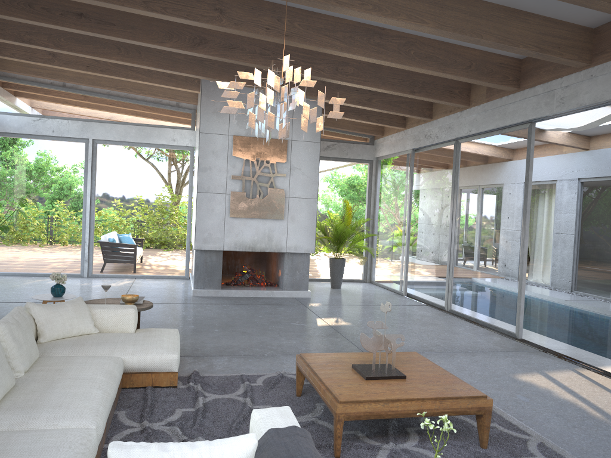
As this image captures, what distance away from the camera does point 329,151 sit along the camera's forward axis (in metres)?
11.3

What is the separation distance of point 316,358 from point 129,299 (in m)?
2.23

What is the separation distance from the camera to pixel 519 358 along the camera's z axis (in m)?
5.74

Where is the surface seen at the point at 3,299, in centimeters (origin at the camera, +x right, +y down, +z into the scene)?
(-434, 102, 761)

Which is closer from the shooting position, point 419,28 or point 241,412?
point 241,412

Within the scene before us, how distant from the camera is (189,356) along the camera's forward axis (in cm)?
522

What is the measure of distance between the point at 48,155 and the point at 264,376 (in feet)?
24.8

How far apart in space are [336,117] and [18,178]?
28.3 feet

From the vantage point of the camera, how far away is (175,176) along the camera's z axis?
10635 mm

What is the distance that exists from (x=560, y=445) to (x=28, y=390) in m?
3.42

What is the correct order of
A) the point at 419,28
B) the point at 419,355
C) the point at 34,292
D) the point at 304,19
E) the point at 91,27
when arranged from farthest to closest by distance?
the point at 34,292, the point at 91,27, the point at 304,19, the point at 419,28, the point at 419,355

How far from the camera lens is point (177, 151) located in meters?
10.6

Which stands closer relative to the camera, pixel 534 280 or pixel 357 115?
pixel 357 115

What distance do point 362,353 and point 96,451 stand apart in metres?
2.20

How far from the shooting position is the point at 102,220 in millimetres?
10345

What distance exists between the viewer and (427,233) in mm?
9257

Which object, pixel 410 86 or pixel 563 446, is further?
pixel 410 86

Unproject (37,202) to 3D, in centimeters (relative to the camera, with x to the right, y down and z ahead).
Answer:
(-510, -50, 1006)

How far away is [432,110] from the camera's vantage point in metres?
8.89

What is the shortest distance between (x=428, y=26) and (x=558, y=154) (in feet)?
28.2

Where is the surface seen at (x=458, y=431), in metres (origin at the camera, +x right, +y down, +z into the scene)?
(1.06, 1.40, 3.66)

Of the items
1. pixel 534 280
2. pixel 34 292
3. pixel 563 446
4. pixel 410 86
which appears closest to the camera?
pixel 563 446

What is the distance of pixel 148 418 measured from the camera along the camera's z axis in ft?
11.8
